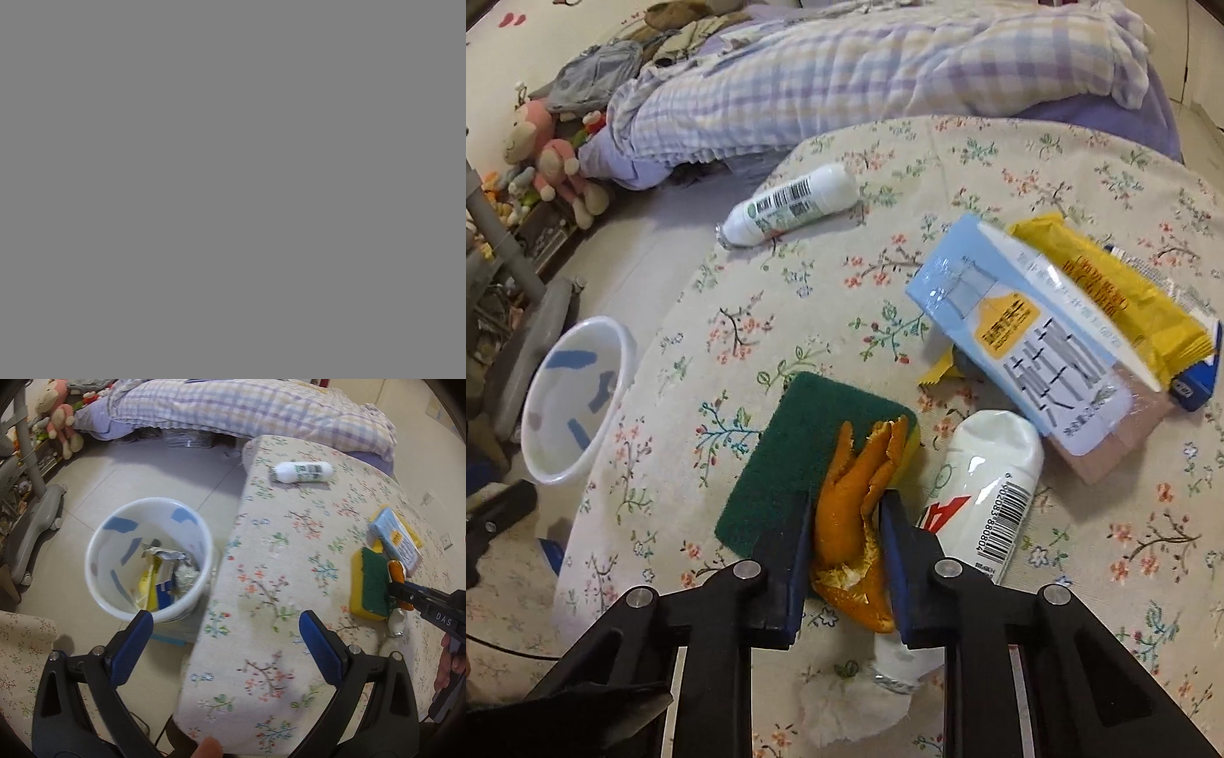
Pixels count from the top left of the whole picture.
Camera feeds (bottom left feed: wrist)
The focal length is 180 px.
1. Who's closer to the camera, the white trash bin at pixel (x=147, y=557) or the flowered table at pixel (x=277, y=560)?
The flowered table.
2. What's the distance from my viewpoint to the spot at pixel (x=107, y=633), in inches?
17.0 inches.
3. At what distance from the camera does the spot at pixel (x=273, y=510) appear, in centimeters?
Estimated at 24.1 centimeters.
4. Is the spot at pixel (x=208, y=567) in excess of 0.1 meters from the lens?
yes
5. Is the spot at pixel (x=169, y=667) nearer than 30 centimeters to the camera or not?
no
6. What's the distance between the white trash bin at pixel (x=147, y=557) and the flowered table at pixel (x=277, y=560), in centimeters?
Estimated: 25.4 centimeters.
